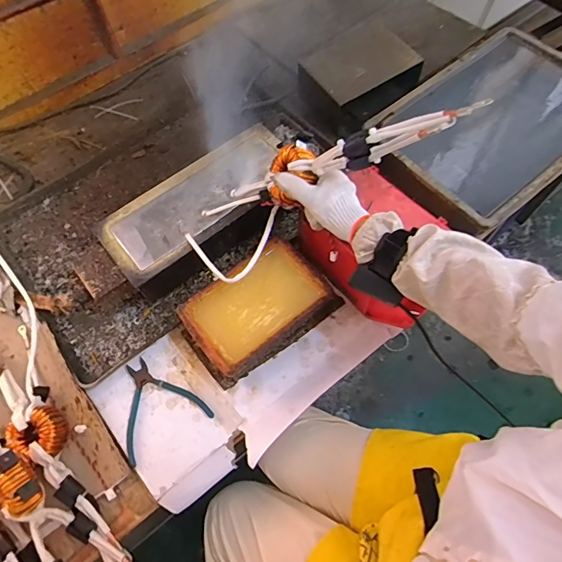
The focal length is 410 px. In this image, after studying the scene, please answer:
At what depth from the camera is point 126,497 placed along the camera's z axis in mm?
578

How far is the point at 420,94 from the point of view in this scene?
778mm

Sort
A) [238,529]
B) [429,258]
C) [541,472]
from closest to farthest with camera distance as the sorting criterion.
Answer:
[541,472] → [429,258] → [238,529]

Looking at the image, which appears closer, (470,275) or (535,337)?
(535,337)

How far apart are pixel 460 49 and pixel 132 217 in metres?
0.869

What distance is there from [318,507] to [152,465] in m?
0.256

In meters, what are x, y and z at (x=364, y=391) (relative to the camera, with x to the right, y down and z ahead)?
(0.292, 0.385, 1.414)

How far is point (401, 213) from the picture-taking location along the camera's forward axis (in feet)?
1.986

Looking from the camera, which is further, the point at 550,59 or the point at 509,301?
the point at 550,59

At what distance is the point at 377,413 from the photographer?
1.397m

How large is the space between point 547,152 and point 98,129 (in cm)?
99.7

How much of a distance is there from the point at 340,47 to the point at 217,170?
396 millimetres

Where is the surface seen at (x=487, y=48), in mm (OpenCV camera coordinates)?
(439, -495, 865)

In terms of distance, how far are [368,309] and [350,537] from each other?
1.069 feet

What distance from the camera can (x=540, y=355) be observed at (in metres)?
0.338

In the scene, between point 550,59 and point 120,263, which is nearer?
point 120,263

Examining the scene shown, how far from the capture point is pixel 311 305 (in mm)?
596

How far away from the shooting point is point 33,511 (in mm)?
540

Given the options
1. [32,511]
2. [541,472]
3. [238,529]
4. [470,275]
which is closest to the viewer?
[541,472]

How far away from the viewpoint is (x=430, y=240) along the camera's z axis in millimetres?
451

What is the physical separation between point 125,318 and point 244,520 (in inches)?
14.27

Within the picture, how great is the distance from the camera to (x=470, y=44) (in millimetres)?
972

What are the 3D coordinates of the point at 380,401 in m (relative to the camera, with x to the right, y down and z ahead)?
(0.342, 0.416, 1.400)
